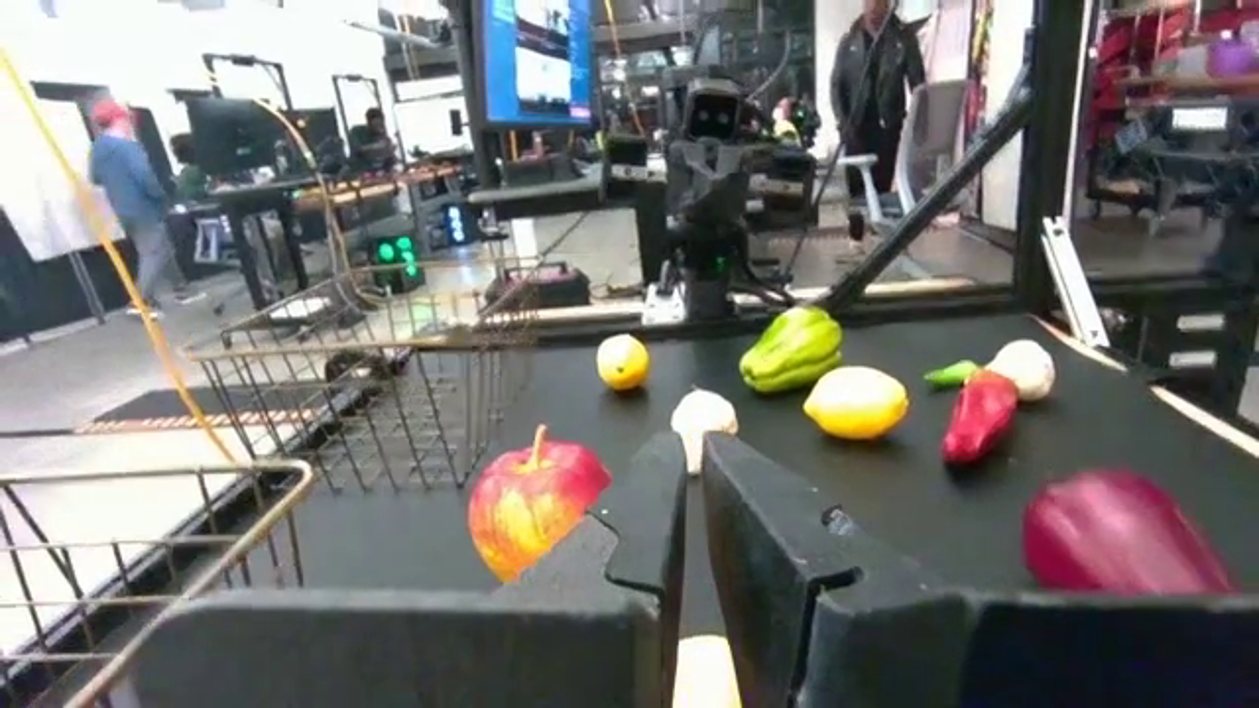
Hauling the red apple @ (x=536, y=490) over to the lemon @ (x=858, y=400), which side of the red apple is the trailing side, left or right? left
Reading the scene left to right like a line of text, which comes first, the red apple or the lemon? the red apple
